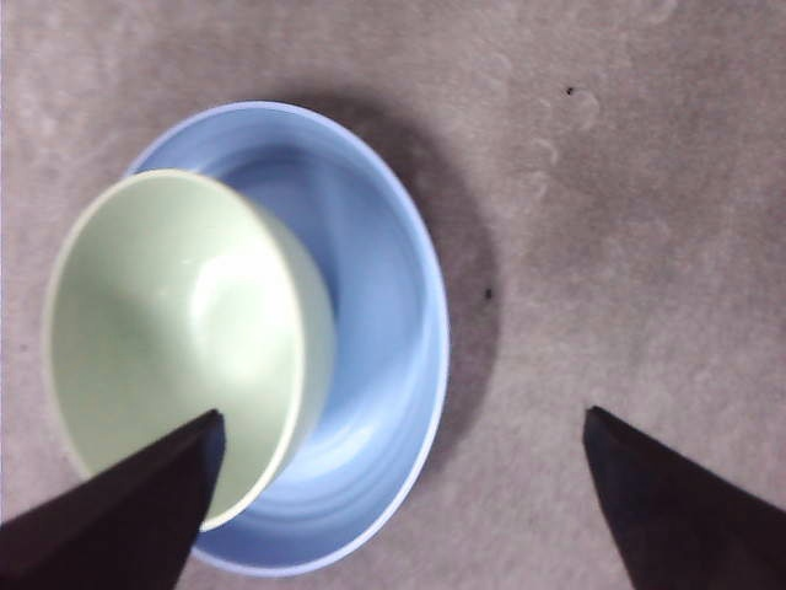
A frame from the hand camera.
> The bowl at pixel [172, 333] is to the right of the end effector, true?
Nope.
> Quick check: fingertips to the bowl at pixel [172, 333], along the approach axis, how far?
14.7 cm.
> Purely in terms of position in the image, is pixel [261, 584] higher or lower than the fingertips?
Lower.
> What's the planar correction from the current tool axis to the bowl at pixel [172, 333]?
11.5 cm to the left, 4.7 cm down.
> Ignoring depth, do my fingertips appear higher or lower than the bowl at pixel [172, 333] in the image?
Lower.
